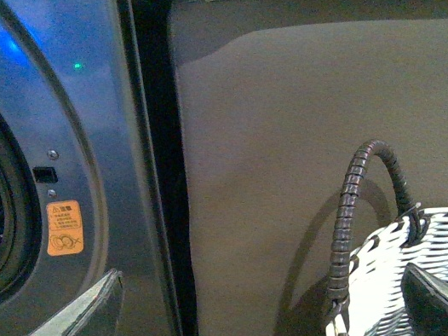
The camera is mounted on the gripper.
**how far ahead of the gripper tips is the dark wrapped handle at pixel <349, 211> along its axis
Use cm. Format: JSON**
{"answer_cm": 9.7}

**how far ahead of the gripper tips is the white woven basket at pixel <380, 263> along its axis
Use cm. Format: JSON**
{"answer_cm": 14.2}

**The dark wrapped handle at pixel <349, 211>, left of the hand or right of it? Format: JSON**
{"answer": "right"}

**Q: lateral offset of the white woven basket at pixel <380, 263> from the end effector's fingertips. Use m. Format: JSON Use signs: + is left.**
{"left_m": -0.120}

